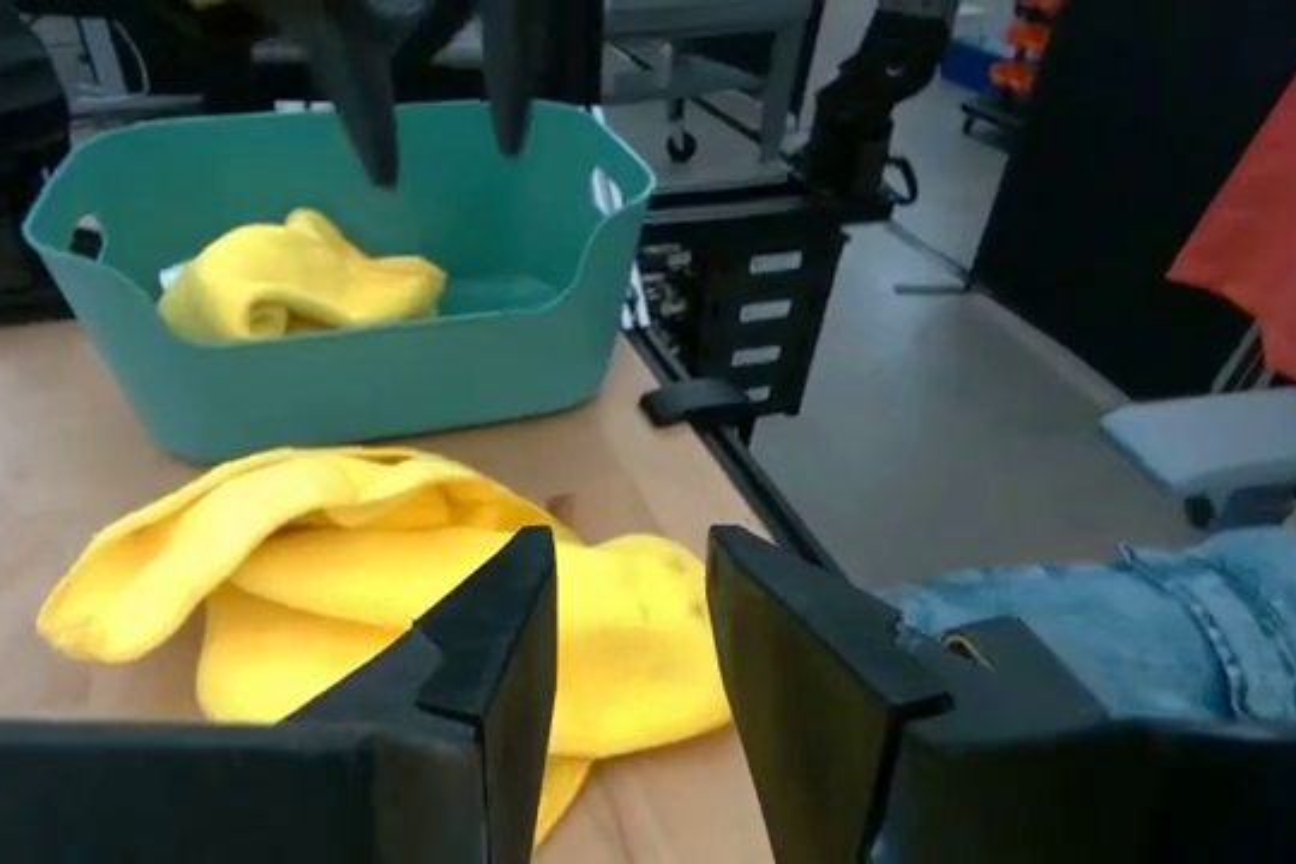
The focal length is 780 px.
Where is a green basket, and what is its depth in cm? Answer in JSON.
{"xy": [522, 224], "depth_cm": 49.9}
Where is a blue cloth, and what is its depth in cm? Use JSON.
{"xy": [1184, 632], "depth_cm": 30.9}
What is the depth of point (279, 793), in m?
0.034
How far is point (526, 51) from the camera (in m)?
0.233
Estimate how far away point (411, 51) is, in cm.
48.4
